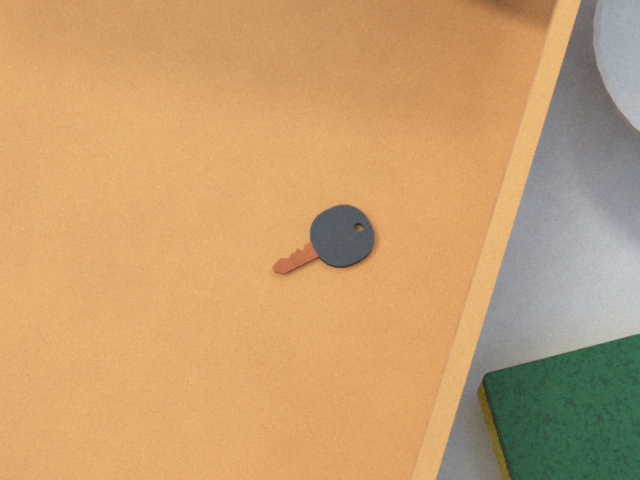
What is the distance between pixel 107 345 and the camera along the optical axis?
26.81 inches

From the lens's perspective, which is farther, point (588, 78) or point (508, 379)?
point (588, 78)

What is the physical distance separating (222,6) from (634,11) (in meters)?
0.186

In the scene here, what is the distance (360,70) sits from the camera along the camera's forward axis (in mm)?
720

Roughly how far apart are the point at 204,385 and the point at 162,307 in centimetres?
3.9

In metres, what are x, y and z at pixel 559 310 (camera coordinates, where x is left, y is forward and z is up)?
(-0.103, 0.690, -0.030)

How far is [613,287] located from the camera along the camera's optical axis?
2.273ft

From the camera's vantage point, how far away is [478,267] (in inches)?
20.38

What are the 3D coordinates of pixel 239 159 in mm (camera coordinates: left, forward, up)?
(36, 707, 36)

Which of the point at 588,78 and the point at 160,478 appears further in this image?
the point at 588,78

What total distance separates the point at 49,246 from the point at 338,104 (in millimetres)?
142

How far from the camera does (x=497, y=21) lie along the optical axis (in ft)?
2.389

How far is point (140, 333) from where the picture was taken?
683mm

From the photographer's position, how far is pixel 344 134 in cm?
71.1

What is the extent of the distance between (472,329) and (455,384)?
0.019 m

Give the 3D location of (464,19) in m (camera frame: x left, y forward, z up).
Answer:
(-0.066, 0.728, 0.100)

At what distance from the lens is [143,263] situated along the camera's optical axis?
692 mm

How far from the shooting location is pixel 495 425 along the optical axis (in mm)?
649

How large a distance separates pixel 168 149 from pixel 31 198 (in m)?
0.064

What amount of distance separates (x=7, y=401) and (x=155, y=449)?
66 millimetres
